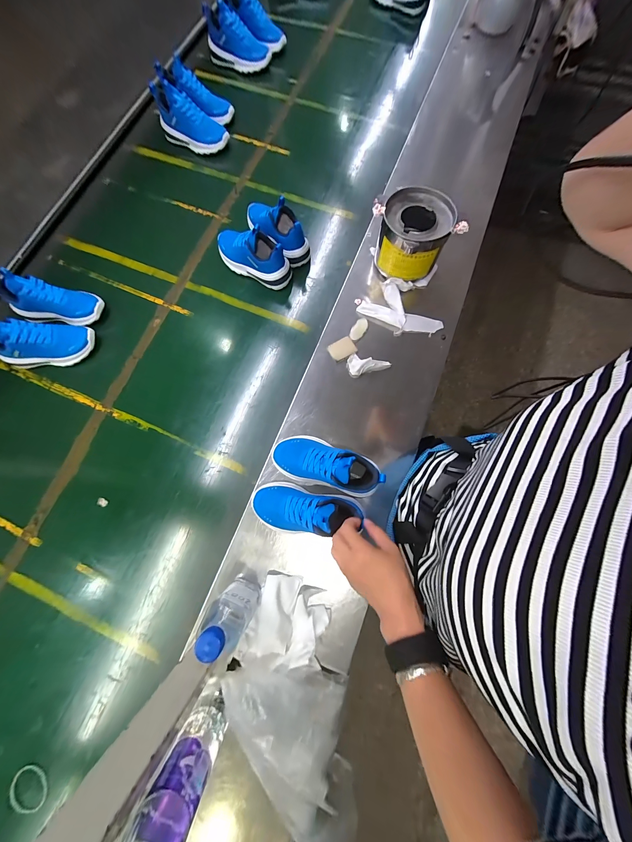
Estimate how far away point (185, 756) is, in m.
0.298
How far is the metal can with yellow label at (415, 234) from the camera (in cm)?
59.0
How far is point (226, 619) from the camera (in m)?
0.358
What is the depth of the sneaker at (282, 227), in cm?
63.3
